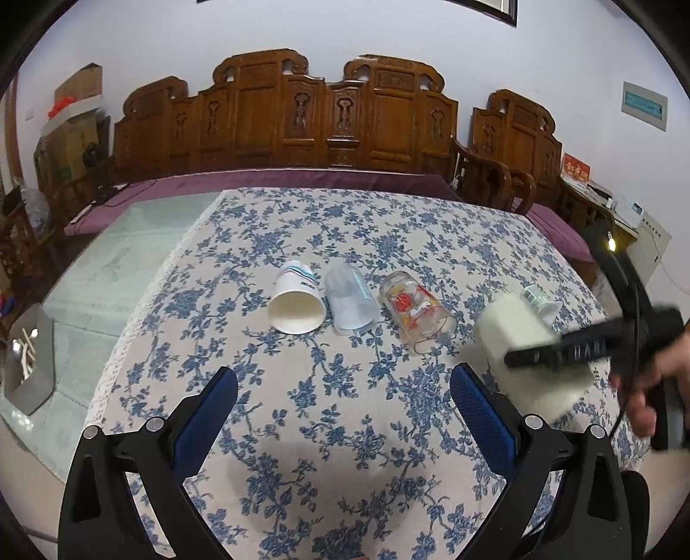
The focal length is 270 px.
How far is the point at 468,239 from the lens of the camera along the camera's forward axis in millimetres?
563

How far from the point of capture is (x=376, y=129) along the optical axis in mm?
1154

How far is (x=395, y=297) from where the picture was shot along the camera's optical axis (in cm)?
33.6

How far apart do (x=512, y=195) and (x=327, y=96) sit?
39.02 inches

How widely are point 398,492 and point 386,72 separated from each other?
5.022ft

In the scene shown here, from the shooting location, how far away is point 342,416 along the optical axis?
0.851ft

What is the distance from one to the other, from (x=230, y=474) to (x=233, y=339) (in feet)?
0.566

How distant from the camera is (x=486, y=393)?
3.38 inches

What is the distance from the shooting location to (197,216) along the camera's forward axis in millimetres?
572

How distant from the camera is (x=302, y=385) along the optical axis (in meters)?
0.283

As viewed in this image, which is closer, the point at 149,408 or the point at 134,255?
the point at 149,408

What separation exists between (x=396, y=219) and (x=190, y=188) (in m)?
0.990

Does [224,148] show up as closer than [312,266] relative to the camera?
No

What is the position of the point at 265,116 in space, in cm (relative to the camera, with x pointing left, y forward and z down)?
(41.2, 110.0, -90.9)

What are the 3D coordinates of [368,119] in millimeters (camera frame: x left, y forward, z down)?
(-121, 1127, -878)

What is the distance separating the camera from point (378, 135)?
1.169 metres

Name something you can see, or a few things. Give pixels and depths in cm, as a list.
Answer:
- tabletop (345, 430): 24.6 cm

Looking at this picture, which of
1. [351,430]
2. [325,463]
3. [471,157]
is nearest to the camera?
[325,463]
